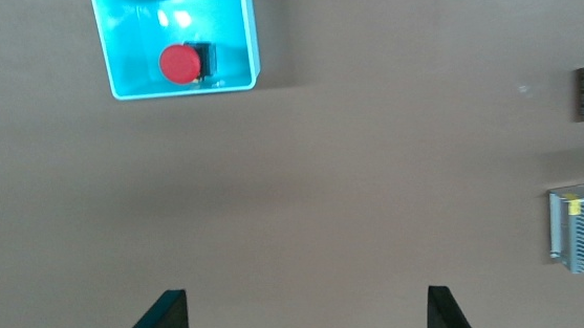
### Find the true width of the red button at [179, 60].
My estimate is 1.5 inches.

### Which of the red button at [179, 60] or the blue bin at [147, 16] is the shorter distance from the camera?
Should be the red button.

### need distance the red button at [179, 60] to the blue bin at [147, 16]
It comes to 4.4 inches.

